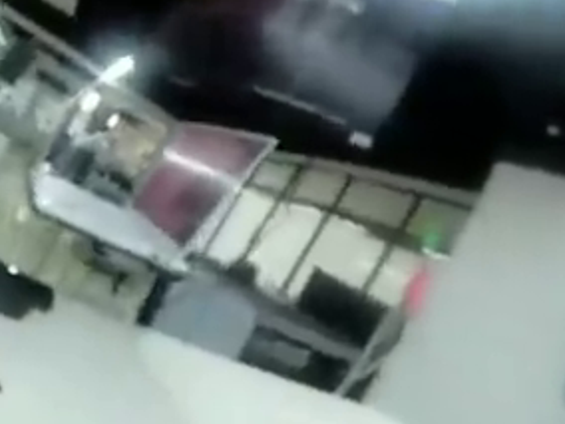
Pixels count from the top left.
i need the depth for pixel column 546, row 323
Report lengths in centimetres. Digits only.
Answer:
212.2
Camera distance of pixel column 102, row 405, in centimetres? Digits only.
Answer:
36.8
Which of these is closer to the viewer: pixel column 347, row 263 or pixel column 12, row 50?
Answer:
pixel column 12, row 50
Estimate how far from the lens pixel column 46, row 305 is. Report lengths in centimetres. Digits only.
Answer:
50.5
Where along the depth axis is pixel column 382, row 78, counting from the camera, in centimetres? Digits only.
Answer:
64.3
